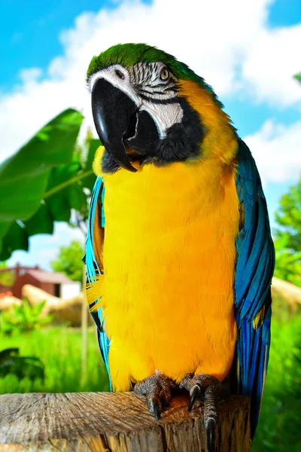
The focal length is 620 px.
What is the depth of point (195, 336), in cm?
63.9
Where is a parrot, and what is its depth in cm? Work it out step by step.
Pixel: (174, 239)
Edges: (144, 46), (210, 450)
Span in the image = sqrt((210 - 144)^2 + (450 - 46)^2) = 409 px
True span: about 42.0 cm
Distance = focal length * true span / span in the image = 620 * 42.0 / 409 = 63.7 cm
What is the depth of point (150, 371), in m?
0.66
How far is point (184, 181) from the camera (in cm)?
62.1
